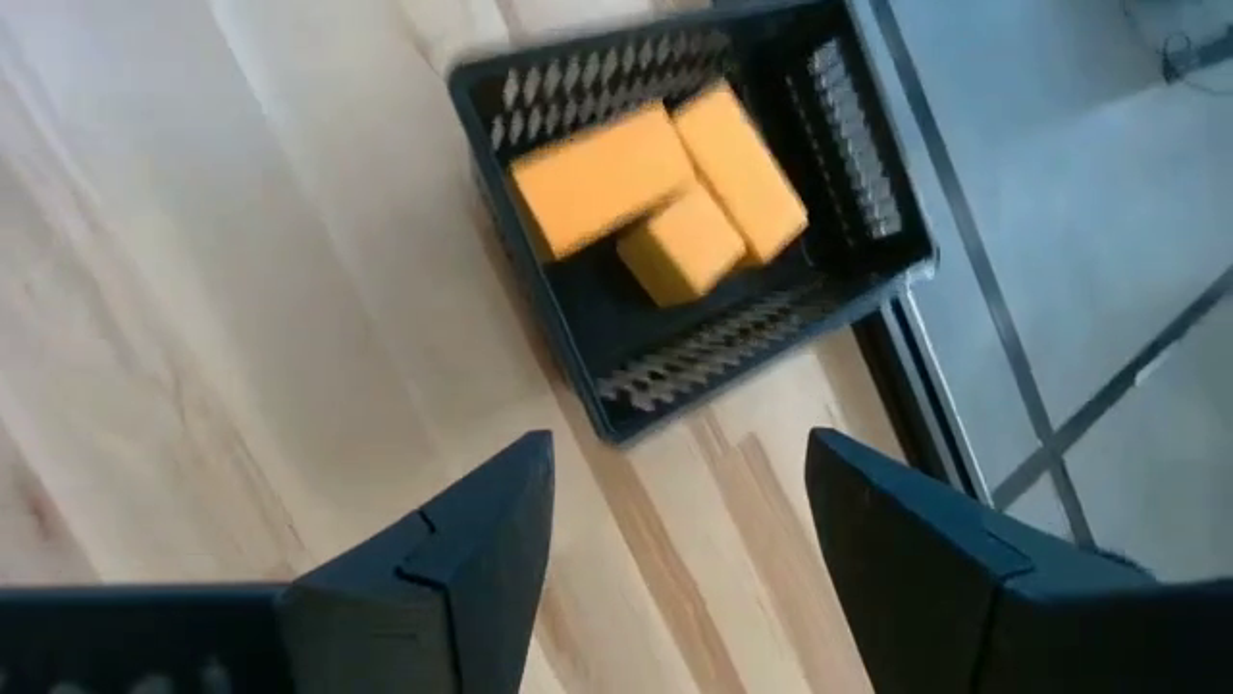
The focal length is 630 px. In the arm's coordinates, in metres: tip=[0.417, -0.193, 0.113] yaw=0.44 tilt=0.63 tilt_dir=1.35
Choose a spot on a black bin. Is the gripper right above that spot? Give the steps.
Black bin: pixel (598, 319)
Spot straight below the gripper: (519, 443)
Error right in the image ≈ 0.028 m
Error up in the image ≈ 0.045 m
Image right, in the arm's axes = (cos(yaw), sin(yaw)) = (cos(0.44), sin(0.44)) = (0.905, 0.426)
Image up, in the arm's axes = (-sin(yaw), cos(yaw)) = (-0.426, 0.905)
Move = error right · image right + error up · image up = 0.028 · (0.905, 0.426) + 0.045 · (-0.426, 0.905) = (0.006, 0.053) m
Target = tip + move = (0.417, -0.193) + (0.006, 0.053) = (0.423, -0.140) m
Length of the move = √(0.006² + 0.053²) = 0.053 m
Lined up (within 0.02 m)? 0.053 ≥ 0.02, so no
